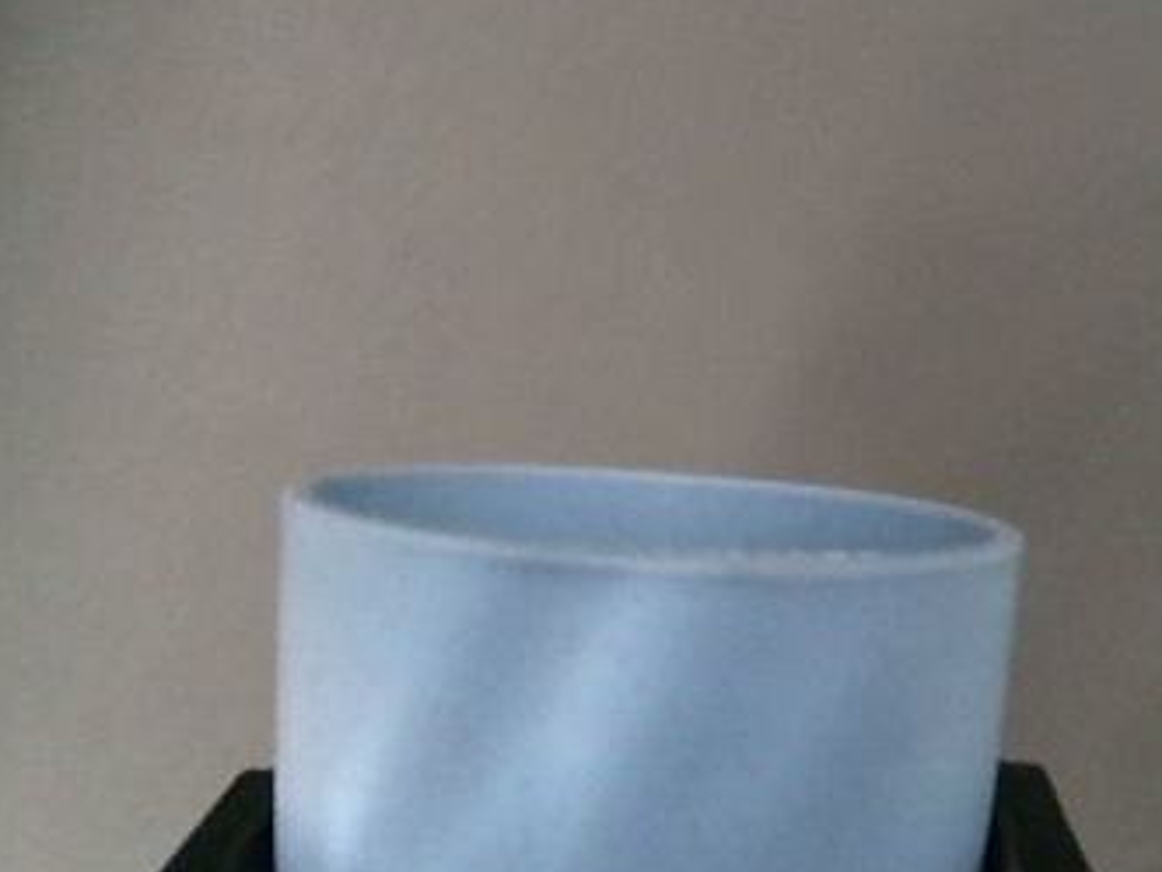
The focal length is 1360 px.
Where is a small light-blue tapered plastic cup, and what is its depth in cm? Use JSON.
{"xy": [635, 786], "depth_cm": 10.6}
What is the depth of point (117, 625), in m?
0.655
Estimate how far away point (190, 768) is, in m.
0.696
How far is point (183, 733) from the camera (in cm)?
68.5
